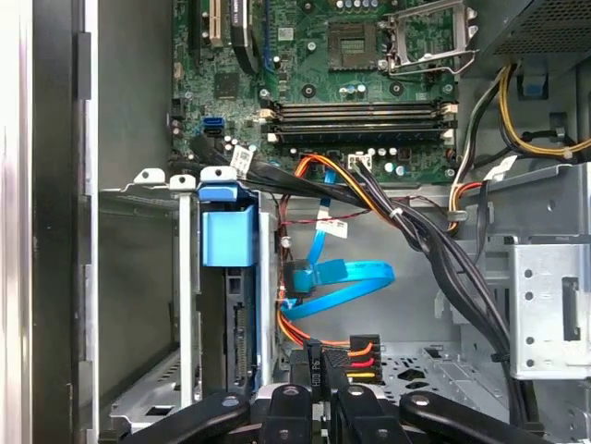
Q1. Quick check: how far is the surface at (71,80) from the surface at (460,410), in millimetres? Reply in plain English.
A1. The direct distance between the surface at (71,80) and the surface at (460,410) works out to 197 millimetres.

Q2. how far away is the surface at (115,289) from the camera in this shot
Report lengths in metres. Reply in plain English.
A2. From the lens, the surface at (115,289) is about 0.226 metres away.

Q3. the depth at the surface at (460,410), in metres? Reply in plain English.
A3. In this image, the depth of the surface at (460,410) is roughly 0.102 metres.

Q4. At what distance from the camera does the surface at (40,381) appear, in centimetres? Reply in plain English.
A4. Along the camera's viewing axis, the surface at (40,381) is 16.0 centimetres out.

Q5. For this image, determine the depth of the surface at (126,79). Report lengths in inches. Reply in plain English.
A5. From the lens, the surface at (126,79) is about 9.3 inches away.

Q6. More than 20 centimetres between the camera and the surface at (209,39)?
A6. yes

